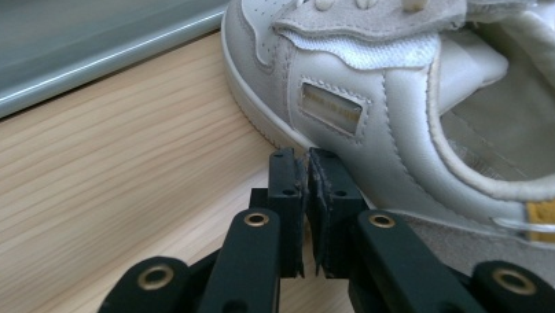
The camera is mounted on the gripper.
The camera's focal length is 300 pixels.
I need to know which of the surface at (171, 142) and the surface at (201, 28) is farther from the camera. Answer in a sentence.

The surface at (201, 28) lies farther out.

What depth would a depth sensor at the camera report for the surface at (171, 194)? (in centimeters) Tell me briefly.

Approximately 11.8 centimeters.

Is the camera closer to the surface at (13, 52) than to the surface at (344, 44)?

no

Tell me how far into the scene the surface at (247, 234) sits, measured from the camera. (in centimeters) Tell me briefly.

6.6 centimeters, roughly.

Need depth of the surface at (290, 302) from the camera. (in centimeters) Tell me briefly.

Close to 10.2 centimeters.

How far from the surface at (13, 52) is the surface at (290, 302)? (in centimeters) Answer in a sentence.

The distance is about 17.6 centimeters.

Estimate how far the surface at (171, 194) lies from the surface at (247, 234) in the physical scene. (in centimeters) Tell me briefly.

About 6.4 centimeters, straight-line.

